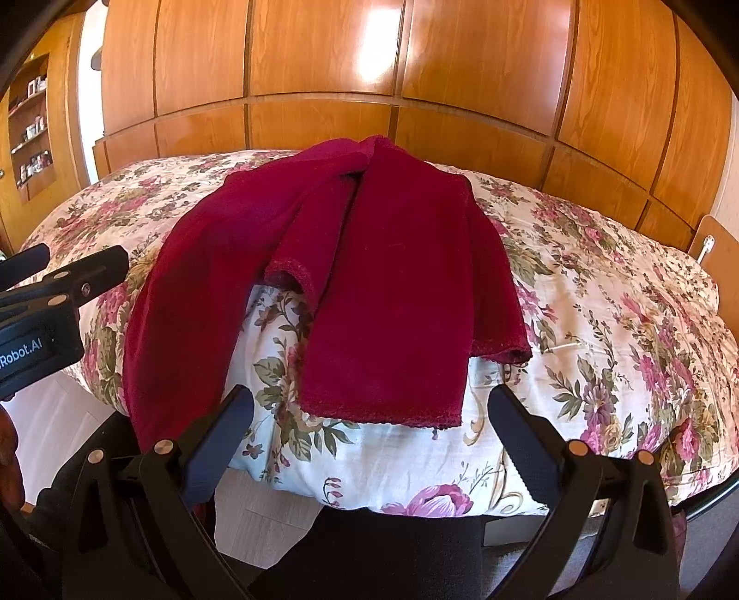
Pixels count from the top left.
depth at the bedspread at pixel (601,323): 8.8 inches
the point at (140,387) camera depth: 4.0 inches
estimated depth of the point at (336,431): 6.5 inches
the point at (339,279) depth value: 6.7 inches
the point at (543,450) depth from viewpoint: 2.6 inches
